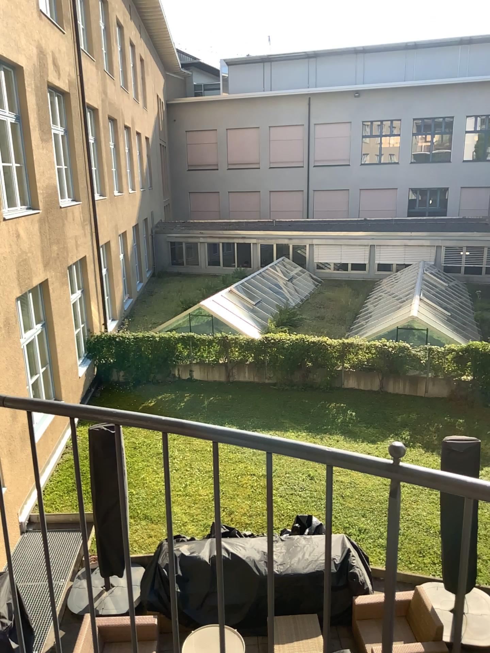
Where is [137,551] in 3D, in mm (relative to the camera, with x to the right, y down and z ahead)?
(-269, 563, 1349)

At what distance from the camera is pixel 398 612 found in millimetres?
1064

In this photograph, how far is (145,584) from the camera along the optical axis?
133cm

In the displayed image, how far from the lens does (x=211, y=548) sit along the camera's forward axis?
1250mm

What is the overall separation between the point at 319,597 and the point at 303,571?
57 mm

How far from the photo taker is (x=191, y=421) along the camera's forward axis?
1212 millimetres

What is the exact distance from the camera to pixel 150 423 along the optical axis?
1222 mm

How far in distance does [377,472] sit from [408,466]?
64 mm

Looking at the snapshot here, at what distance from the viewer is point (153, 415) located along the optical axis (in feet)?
4.20

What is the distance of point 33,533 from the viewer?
1481mm

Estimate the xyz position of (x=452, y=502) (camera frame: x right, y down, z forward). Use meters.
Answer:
(0.36, 0.31, 0.94)

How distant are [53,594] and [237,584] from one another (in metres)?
0.55

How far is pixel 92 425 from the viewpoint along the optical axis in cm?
129

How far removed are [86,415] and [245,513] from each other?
0.43 meters

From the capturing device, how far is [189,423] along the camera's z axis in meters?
1.18

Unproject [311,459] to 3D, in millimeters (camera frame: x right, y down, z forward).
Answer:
(128, 264, 1064)
